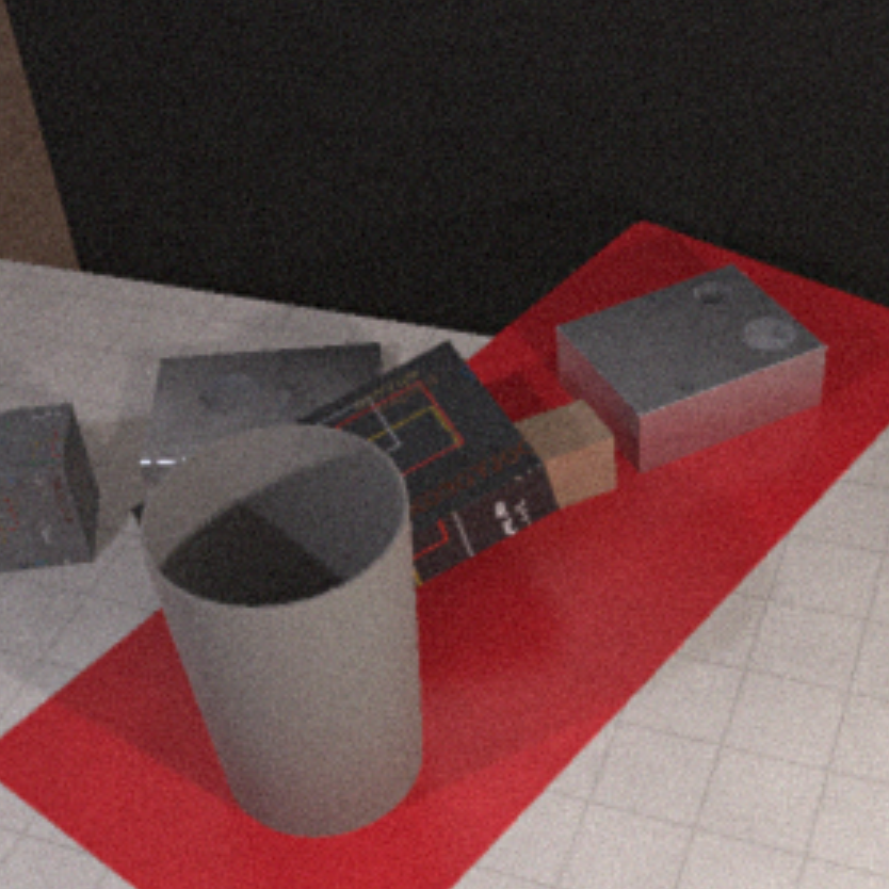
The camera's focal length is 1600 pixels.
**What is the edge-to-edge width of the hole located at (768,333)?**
about 0.033 meters

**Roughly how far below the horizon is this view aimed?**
about 40 degrees

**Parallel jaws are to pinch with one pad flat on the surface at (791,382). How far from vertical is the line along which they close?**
about 90 degrees

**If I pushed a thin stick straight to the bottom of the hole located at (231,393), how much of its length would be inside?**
about 0.010 meters

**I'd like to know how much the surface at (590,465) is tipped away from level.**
about 89 degrees

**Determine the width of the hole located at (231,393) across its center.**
about 0.042 meters

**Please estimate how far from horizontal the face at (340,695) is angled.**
about 87 degrees

